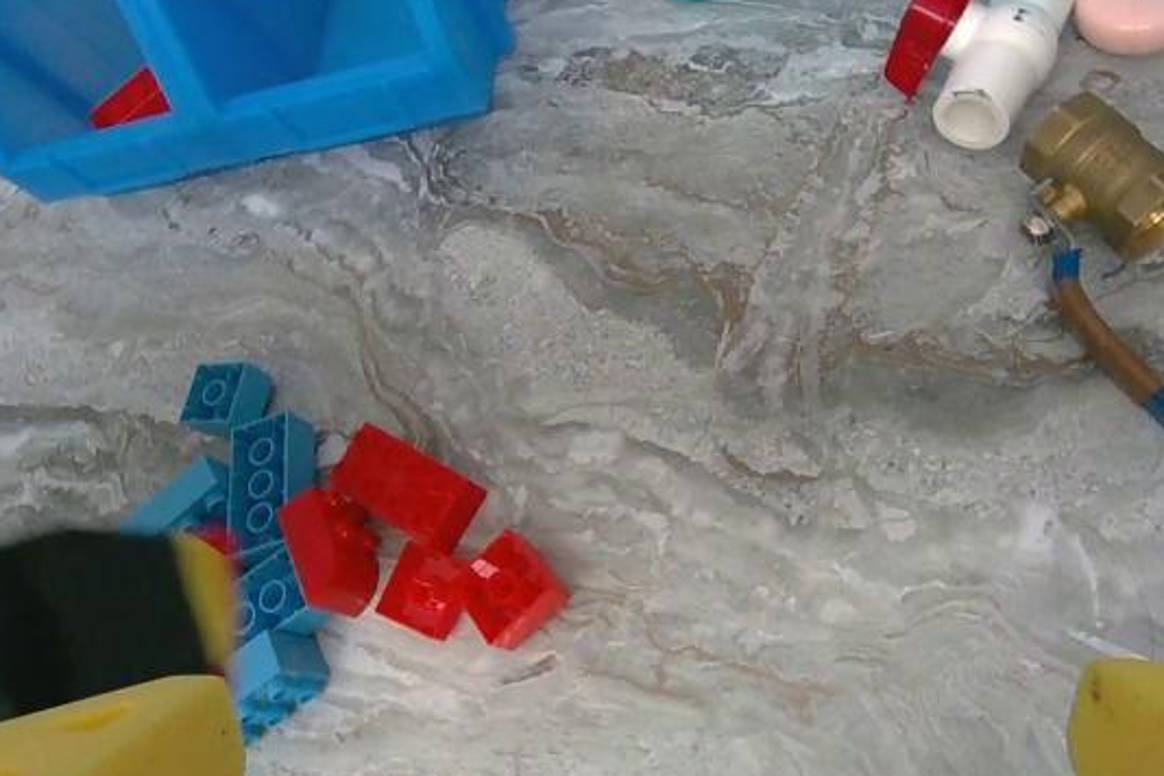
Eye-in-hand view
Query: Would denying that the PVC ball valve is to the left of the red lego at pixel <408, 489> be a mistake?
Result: no
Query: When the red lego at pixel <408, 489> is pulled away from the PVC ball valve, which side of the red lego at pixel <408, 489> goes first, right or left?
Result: left
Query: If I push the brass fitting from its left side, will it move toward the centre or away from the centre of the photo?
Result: away from the centre
